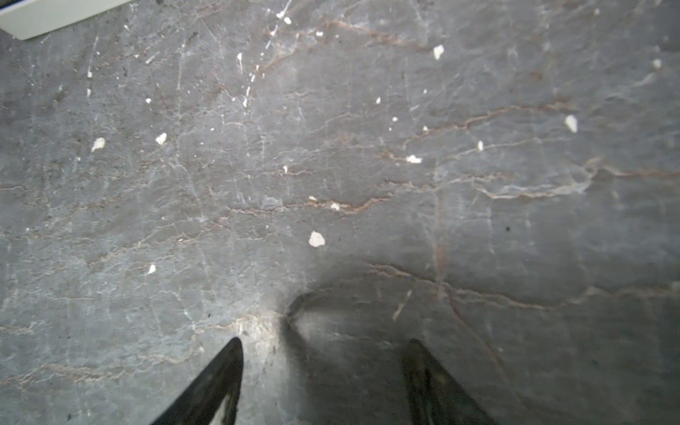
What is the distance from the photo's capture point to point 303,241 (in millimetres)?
114

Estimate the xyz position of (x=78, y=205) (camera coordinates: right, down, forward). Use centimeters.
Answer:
(-16.2, -0.5, 15.4)

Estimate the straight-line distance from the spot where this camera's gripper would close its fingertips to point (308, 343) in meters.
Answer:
0.017

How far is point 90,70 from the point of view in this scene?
164 millimetres

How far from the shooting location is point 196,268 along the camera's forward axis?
128 millimetres

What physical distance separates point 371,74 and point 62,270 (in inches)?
8.54

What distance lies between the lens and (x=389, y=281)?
4.05 inches

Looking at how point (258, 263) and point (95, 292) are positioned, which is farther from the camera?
point (95, 292)

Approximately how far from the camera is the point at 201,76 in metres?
0.140

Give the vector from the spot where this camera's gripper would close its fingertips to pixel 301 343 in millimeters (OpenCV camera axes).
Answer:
(-12, 5, 15)

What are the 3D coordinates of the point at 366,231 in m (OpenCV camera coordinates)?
(0.018, 0.008, 0.108)

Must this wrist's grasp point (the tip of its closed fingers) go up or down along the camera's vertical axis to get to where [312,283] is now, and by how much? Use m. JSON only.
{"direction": "up", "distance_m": 0.020}

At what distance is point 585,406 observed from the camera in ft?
0.272

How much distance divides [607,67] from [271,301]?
0.539 feet

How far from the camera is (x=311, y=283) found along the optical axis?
0.365 feet

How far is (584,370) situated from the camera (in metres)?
0.084

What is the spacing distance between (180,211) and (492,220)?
0.154 meters

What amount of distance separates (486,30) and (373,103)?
0.055 meters

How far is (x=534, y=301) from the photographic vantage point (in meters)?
0.090

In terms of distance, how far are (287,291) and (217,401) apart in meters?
0.048

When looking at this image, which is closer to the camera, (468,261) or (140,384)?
(468,261)

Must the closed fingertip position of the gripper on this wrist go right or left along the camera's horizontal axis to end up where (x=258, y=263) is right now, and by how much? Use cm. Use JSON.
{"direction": "left", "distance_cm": 3.5}

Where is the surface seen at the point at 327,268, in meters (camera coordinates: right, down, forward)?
(0.000, 0.024, 0.110)

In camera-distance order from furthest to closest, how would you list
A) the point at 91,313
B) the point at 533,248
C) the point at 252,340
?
the point at 91,313, the point at 252,340, the point at 533,248

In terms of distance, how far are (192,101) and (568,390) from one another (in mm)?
210

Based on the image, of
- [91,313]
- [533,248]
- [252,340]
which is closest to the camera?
[533,248]
